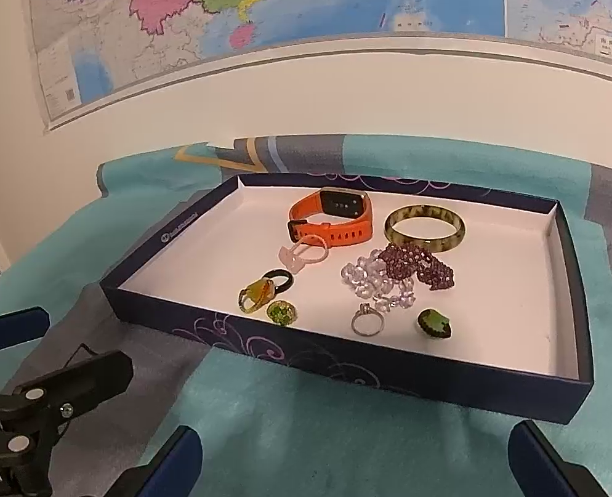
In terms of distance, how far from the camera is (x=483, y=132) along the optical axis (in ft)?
1.106

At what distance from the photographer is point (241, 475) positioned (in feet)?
0.463

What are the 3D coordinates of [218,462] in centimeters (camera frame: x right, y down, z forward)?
(-4.2, 9.4, 14.8)

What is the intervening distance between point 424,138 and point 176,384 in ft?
1.040

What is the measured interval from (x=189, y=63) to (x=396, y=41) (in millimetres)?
261

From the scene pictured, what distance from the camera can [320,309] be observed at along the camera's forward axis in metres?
0.225

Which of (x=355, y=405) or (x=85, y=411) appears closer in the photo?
(x=85, y=411)

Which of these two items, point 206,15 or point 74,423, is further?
point 206,15

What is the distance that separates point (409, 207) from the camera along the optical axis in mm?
302

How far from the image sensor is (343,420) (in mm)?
158

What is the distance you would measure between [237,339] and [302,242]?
0.375ft

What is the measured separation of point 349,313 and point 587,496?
6.76 inches

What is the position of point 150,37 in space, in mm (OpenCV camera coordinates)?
(-220, -301, 435)

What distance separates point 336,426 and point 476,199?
0.702 feet

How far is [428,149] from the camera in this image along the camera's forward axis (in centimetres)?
35.7

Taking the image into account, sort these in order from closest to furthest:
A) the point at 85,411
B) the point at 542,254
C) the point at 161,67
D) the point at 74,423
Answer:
the point at 85,411
the point at 74,423
the point at 542,254
the point at 161,67

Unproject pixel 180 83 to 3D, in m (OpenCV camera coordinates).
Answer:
(-0.171, -0.227, 0.457)

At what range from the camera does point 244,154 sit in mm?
449

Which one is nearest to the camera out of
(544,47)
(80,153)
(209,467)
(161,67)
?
(209,467)

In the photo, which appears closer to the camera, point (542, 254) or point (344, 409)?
point (344, 409)

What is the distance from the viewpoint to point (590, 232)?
0.812ft

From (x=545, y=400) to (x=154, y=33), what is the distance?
0.568 metres

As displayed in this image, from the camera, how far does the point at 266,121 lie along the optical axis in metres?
0.437
